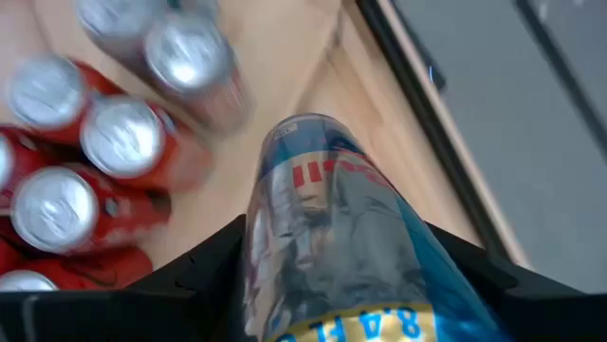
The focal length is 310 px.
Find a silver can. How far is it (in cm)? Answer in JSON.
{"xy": [191, 58], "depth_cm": 22.0}
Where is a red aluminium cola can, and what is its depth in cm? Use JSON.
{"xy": [106, 271], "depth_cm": 24.8}
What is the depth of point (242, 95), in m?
0.279
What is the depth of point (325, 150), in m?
0.099
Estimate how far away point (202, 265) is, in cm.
6.8
